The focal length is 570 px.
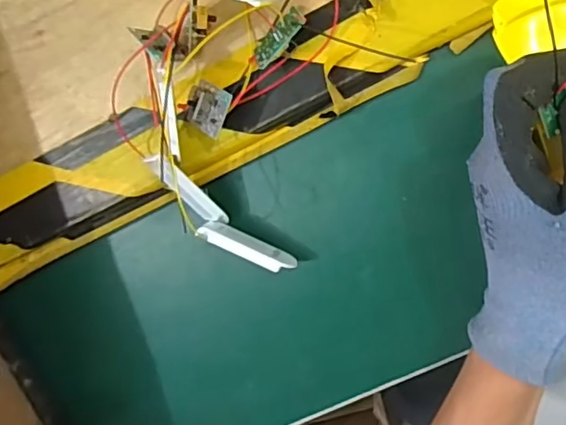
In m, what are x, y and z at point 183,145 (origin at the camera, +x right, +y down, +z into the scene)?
(-0.056, -0.040, 0.342)

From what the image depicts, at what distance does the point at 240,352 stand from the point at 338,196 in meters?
0.116

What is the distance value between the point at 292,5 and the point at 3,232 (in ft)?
0.756

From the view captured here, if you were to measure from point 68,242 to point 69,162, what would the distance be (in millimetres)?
54

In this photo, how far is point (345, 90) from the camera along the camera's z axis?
0.309m

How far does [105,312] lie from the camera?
0.404 meters

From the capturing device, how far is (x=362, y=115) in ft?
1.043

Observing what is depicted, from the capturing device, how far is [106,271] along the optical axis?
1.295ft

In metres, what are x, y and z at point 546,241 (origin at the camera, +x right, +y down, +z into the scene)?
(0.111, 0.013, 0.227)

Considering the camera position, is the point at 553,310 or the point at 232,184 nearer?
the point at 553,310

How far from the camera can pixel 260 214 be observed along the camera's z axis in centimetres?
35.5

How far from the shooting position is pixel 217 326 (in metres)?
0.375

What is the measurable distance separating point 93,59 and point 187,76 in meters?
0.060

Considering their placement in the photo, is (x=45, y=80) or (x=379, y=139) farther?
(x=45, y=80)

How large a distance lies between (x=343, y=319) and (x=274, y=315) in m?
0.043

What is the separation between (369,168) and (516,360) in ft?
0.423

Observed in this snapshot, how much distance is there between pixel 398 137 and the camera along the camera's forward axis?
316mm

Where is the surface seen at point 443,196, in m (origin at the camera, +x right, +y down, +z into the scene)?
(0.093, -0.009, 0.317)

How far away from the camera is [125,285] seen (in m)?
0.392

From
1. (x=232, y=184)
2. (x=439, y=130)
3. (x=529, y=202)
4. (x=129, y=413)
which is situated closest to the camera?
(x=529, y=202)

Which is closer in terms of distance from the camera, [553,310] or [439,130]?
[553,310]

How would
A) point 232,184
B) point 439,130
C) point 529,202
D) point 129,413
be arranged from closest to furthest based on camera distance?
point 529,202, point 439,130, point 232,184, point 129,413

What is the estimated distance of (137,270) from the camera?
1.269 feet
